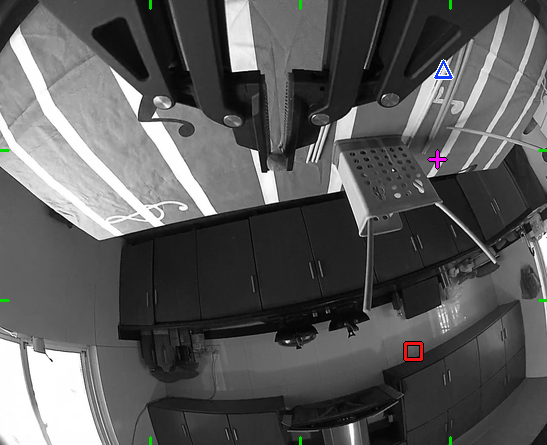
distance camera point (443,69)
7.5 inches

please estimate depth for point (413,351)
57.6 inches

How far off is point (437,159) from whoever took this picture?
15.2 inches

